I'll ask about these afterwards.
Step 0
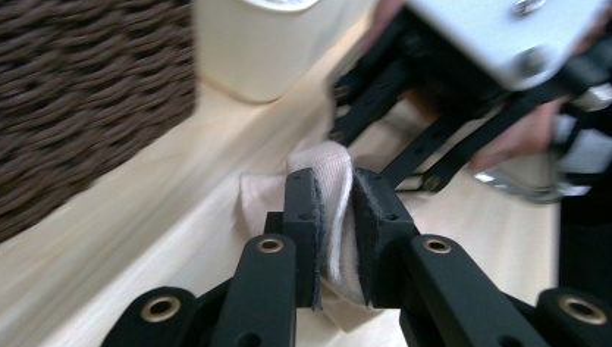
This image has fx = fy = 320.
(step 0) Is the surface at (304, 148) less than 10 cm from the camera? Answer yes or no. No.
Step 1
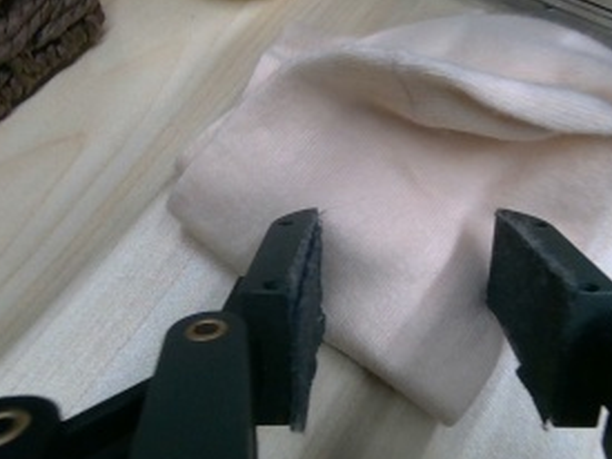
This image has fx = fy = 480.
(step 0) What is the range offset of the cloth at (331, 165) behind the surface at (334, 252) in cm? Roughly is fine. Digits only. 4
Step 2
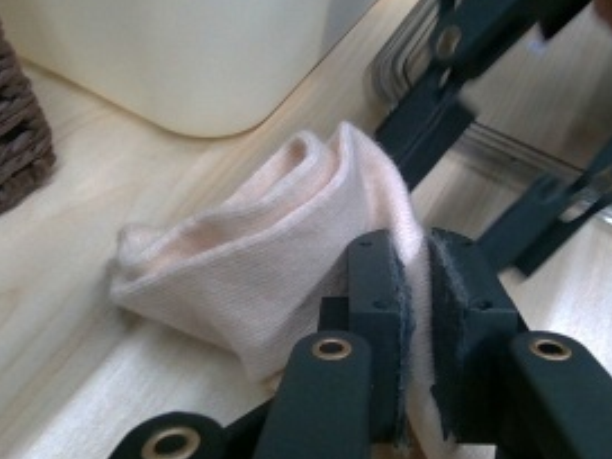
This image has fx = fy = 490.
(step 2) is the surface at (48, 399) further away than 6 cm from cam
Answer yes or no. Yes.
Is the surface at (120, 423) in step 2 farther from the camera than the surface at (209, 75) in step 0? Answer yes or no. No.
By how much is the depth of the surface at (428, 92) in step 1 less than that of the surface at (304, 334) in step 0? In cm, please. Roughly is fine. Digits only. 6
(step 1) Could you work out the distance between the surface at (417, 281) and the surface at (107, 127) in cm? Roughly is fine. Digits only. 10
